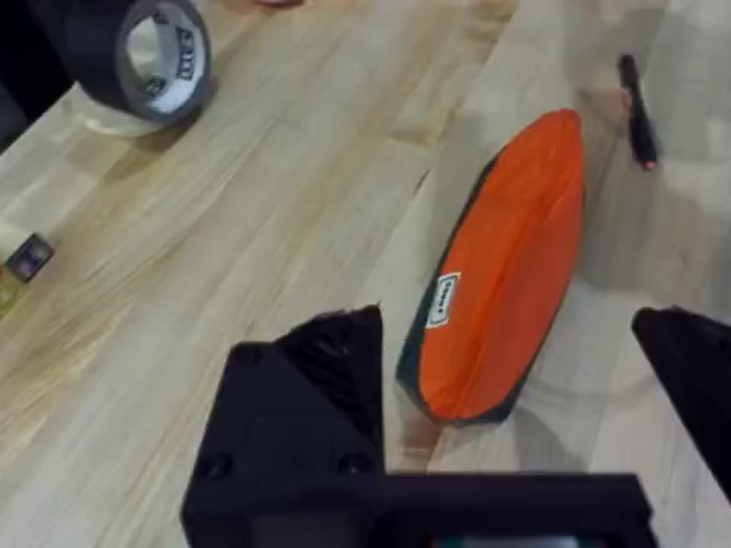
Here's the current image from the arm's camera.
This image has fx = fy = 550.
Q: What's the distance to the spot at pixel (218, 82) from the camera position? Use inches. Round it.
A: The distance between the lens and the spot at pixel (218, 82) is 20 inches.
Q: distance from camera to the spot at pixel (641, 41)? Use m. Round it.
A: The range from the camera to the spot at pixel (641, 41) is 0.53 meters.
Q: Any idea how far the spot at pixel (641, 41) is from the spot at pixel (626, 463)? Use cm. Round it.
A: The straight-line distance between the spot at pixel (641, 41) and the spot at pixel (626, 463) is 41 centimeters.
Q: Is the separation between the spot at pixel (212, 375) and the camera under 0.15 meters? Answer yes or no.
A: no
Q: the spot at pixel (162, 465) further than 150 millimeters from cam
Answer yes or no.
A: yes
